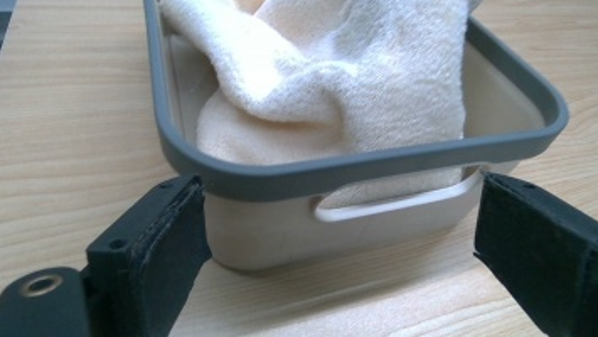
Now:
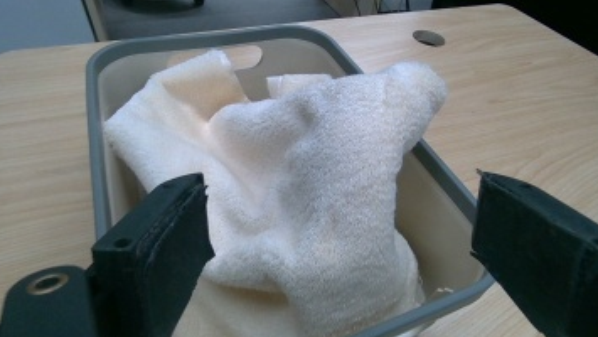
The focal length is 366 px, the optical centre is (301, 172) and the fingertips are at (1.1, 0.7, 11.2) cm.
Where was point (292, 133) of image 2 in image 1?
out of view
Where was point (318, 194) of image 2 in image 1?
[386, 11]
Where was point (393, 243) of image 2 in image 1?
[460, 66]
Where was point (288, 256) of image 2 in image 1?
[350, 66]
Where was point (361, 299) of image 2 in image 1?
[421, 121]
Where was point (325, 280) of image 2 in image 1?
[389, 89]
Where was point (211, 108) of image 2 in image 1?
[253, 6]
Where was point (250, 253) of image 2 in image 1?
[305, 74]
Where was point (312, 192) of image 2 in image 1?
[378, 12]
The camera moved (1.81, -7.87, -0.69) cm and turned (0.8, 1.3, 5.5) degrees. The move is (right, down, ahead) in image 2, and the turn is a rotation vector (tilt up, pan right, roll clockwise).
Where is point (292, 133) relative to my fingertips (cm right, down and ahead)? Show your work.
In image 1: out of view, so can't triangulate
Estimated depth ≈ 20.9 cm
Right of the camera = (x − centre x) × depth ÷ focal length = (292 − 301) × 20.9 ÷ 366 = -0.5 cm
Down from the camera = (y − centre y) × depth ÷ focal length = (133 − 172) × 20.9 ÷ 366 = -2.2 cm
From the fingertips = (right, down, depth) − fingertips = (-0.5, -2.2, 20.9) − (1.1, 0.7, 11.2) = (-1.6, -2.9, 9.7) cm
Is that point where the fingertips would close? no
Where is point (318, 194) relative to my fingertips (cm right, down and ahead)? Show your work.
In image 1: (386, 11)
Lens distortion: small
Corrected for the turn = (386, 11) rotated by (-0.8, -1.3, -5.5) degrees = (361, 11)
Shift in y = 11 − 194 = -183 px
Pixels from centre = 11 − 172 = -161 px
Depth = (focal length × move down − pixels from centre × move ahead) ÷ shift = (366 × (-7.87) − (-161) × (-0.69)) ÷ (-183) = (-2880.42 − 111.09) ÷ (-183) = -2991.51 ÷ (-183) = 16.3 cm
Right of the camera = (x − centre x) × depth ÷ focal length = (318 − 301) × 16.3 ÷ 366 = 0.8 cm
Down from the camera = (y − centre y) × depth ÷ focal length = (194 − 172) × 16.3 ÷ 366 = 1.0 cm
From the fingertips = (right, down, depth) − fingertips = (0.8, 1.0, 16.3) − (1.1, 0.7, 11.2) = (-0.3, 0.3, 5.1) cm
Is that point where the fingertips would close? no
